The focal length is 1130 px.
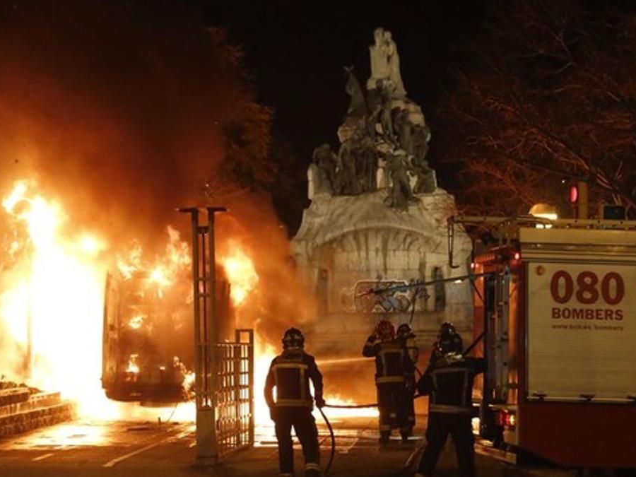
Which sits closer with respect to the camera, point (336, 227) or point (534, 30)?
point (534, 30)

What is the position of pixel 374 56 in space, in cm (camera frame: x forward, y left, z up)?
(3709, -187, 598)

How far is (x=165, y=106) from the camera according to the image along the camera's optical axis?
20.8m

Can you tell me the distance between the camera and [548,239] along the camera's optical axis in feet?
34.6

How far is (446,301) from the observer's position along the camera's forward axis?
3444 cm

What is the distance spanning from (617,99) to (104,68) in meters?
9.12

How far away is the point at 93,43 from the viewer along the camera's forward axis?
774 inches

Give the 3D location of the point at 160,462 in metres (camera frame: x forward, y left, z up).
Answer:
(12.81, 1.79, -2.55)

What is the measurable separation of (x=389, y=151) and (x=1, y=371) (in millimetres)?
14987

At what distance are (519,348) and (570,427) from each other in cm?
87

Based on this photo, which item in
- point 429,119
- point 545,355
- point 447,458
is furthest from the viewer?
point 429,119

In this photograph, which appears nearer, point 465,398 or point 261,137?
point 465,398

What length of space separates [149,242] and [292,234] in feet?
75.3

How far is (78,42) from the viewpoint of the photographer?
1956 cm

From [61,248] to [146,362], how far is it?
332cm

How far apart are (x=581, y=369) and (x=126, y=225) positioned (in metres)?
11.1

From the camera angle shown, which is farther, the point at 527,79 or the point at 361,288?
the point at 361,288

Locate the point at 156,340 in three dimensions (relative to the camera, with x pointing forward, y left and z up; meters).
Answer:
(19.72, 2.83, -1.79)

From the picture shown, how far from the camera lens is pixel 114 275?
20094 millimetres

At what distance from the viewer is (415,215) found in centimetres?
3422

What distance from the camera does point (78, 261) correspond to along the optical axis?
2134cm

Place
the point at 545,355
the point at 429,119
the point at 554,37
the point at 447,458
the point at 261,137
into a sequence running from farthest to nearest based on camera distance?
the point at 429,119 → the point at 261,137 → the point at 554,37 → the point at 447,458 → the point at 545,355

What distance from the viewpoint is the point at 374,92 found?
36.8 meters
